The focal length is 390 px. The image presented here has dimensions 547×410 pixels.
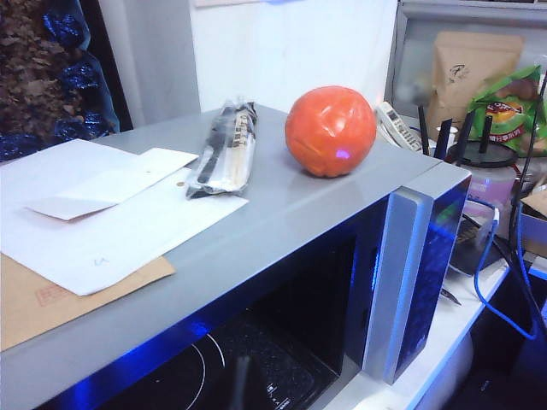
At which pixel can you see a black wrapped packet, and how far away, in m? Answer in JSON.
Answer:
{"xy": [227, 149], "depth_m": 0.357}

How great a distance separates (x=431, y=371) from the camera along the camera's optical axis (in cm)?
46.3

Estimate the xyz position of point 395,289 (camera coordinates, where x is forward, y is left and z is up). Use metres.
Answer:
(0.367, -0.108, -0.079)

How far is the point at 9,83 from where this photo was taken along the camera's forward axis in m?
0.48

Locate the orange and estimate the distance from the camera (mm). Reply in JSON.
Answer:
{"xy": [332, 131], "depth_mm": 297}

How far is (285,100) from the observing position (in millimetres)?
762

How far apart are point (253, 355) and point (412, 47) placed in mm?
1017

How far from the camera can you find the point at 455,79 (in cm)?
95.4

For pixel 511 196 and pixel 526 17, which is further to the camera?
pixel 526 17

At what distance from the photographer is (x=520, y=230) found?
26.37 inches

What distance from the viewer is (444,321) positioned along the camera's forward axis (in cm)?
54.9

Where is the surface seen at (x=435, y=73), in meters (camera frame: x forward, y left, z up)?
(1.004, -0.398, 0.343)

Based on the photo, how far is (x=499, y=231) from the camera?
2.281 ft

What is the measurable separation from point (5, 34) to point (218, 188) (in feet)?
1.28

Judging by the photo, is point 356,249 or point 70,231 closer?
point 70,231

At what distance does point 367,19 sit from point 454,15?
309 millimetres

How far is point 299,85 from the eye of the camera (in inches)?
30.62

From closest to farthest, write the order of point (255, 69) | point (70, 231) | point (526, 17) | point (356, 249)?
1. point (70, 231)
2. point (356, 249)
3. point (255, 69)
4. point (526, 17)

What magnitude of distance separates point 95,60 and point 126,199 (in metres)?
0.34
